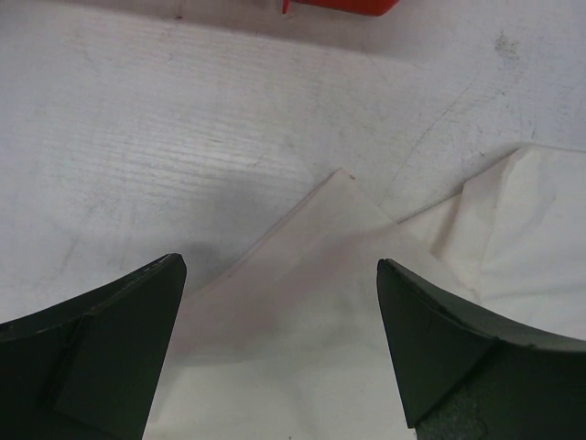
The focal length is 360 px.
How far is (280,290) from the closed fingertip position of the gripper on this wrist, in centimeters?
6.4

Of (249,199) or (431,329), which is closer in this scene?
(431,329)

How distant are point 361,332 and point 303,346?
0.119 feet

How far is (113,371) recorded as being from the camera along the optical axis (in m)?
0.09

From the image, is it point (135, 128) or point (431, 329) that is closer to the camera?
point (431, 329)

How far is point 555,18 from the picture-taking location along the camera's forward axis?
8.78 inches

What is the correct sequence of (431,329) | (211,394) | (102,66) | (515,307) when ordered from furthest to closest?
(515,307) > (211,394) > (102,66) > (431,329)

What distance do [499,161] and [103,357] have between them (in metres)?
0.24

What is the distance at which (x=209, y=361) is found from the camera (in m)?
0.21

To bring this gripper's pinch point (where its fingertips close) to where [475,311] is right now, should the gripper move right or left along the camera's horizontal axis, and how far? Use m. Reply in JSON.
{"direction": "right", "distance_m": 0.052}

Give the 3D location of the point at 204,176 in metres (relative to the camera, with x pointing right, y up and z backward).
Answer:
(-0.048, 0.026, -0.198)

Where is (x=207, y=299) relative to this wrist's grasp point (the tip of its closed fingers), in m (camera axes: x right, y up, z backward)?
(-0.042, -0.025, -0.054)

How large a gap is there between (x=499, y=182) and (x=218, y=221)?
176mm

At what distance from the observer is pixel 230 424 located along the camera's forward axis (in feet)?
0.69

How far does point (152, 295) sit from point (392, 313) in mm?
83

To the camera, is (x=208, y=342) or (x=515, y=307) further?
(x=515, y=307)

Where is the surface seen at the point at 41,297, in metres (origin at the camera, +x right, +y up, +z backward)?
(-0.133, -0.039, -0.190)

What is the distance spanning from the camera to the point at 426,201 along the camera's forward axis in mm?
220

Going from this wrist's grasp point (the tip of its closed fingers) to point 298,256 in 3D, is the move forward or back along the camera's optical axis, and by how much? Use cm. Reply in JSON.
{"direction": "forward", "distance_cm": 6.1}

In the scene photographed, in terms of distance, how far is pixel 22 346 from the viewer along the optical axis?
6.2cm

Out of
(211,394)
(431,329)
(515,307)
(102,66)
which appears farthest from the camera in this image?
(515,307)

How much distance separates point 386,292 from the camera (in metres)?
0.14

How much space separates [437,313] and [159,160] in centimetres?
16.0

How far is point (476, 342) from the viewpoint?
0.07 meters

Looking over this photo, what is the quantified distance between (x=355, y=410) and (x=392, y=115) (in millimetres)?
181

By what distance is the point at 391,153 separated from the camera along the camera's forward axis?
21.4cm

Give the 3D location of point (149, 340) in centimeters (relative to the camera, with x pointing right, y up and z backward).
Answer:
(-4.6, -3.8, -11.6)
